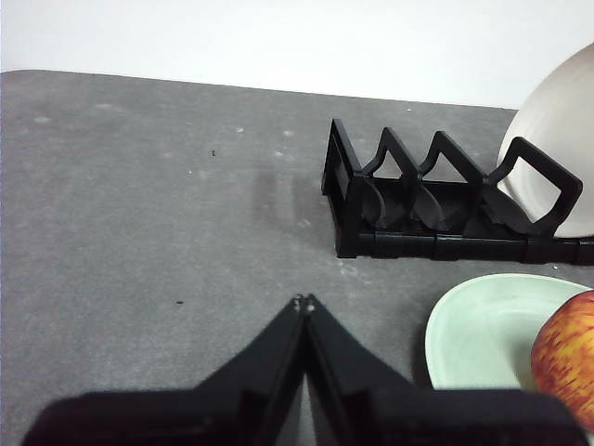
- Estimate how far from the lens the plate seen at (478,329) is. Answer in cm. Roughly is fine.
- The depth is 29 cm.
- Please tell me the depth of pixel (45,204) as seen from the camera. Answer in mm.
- I'd estimate 361 mm.
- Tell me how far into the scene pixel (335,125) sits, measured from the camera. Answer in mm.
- About 396 mm from the camera.
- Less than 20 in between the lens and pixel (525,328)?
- yes
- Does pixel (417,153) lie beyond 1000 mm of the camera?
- no
